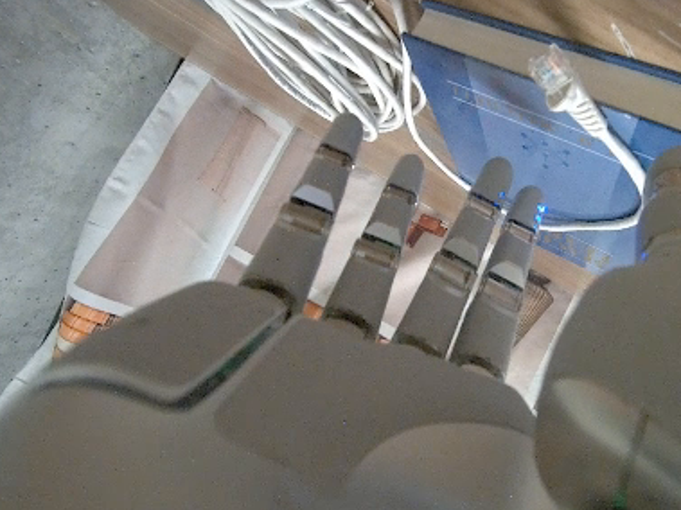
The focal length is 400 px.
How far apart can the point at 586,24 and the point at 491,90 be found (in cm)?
5.1

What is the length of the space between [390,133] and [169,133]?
40.9 cm

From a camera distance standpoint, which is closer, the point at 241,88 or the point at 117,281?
the point at 241,88

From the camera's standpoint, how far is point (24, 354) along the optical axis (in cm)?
88.1

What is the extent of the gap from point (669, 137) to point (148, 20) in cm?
62.0

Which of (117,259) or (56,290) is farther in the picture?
(56,290)

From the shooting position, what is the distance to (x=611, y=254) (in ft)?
0.860

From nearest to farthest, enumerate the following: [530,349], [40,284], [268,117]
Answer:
[530,349], [268,117], [40,284]

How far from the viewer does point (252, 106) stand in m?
0.671

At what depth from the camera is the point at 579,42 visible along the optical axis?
0.147 metres

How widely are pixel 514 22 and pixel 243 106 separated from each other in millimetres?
568

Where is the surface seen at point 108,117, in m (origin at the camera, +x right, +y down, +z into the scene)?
(-0.354, -0.205, 0.752)

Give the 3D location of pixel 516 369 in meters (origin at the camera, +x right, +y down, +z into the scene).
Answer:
(0.268, 0.162, 0.567)

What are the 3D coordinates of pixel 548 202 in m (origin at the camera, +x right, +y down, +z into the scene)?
(0.145, -0.034, 0.253)

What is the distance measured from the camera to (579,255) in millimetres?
308

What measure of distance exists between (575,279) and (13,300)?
877 millimetres

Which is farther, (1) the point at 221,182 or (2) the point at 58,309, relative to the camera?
(2) the point at 58,309

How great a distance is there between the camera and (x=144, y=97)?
0.783 metres

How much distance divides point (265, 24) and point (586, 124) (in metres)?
0.165

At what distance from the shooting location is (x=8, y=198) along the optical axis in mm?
698

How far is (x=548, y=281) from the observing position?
56.3 centimetres

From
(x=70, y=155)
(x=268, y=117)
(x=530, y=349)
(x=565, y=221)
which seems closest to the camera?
(x=565, y=221)

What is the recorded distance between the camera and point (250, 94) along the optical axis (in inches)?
24.14
